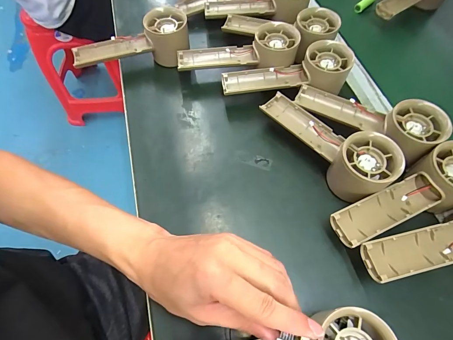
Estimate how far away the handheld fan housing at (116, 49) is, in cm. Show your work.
Opposite edges: (72, 49), (188, 48)
Real size ~ 16.0 cm
Size in pixels = sqrt((188 - 72)**2 + (49 - 48)**2) = 116 px
Focal length ~ 270 px
Depth = focal length * real size / size in pixels = 270 * 16.0 / 116 = 37.2 cm
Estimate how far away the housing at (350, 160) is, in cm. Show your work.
Opposite edges: (279, 92), (368, 195)
Real size ~ 15.3 cm
Size in pixels = sqrt((368 - 279)**2 + (195 - 92)**2) = 136 px
Depth = focal length * real size / size in pixels = 270 * 15.3 / 136 = 30.4 cm
